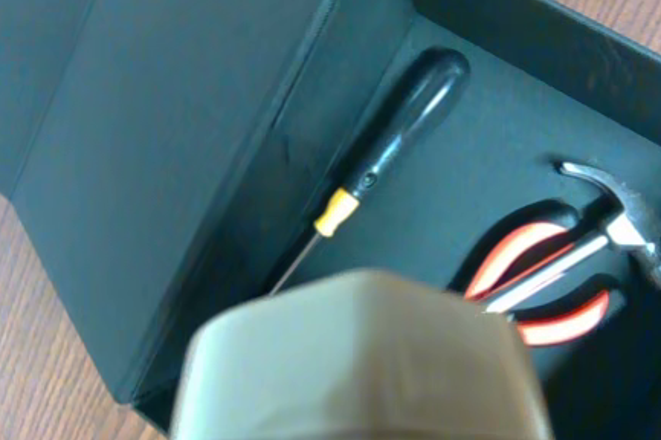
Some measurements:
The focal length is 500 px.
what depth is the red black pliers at 22.0 centimetres
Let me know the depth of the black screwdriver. 22.6 centimetres
